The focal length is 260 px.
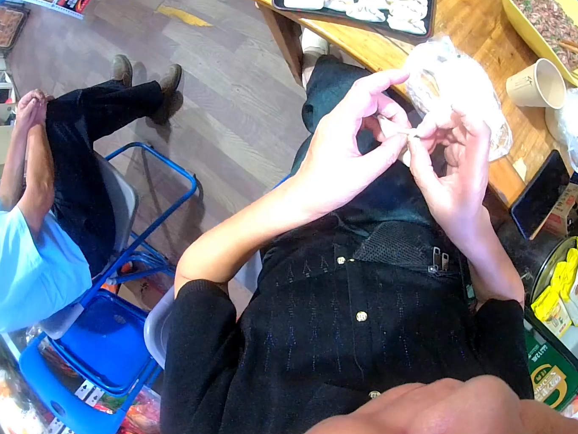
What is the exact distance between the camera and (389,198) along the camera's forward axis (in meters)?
0.368

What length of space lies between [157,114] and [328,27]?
0.968 metres

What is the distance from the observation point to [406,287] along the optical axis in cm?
27.2

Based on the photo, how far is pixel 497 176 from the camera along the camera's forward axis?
0.301 meters

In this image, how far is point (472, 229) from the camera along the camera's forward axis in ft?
0.690

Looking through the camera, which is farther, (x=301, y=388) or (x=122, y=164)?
(x=122, y=164)

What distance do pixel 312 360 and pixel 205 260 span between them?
0.175 m

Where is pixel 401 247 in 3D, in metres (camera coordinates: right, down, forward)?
(0.153, 0.041, 0.330)

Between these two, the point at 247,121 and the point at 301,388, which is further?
the point at 247,121

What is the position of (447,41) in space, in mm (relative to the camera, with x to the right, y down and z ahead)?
(213, -252, 252)

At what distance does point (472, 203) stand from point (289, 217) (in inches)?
6.76

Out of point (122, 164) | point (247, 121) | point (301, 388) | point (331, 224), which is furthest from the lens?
point (122, 164)

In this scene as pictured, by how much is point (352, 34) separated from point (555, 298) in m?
0.983

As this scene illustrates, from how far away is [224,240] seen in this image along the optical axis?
297mm

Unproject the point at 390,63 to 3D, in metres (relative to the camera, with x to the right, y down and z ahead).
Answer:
(0.133, -0.214, 0.294)

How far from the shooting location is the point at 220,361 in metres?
0.217

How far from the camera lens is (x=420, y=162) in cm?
20.1

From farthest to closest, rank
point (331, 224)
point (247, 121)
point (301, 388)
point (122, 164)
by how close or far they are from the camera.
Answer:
point (122, 164)
point (247, 121)
point (331, 224)
point (301, 388)

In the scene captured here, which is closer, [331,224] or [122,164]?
[331,224]

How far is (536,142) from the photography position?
0.883 feet

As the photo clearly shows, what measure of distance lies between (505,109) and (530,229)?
8.23 inches

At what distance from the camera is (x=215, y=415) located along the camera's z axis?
0.168 metres

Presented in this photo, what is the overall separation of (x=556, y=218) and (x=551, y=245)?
11.4 cm
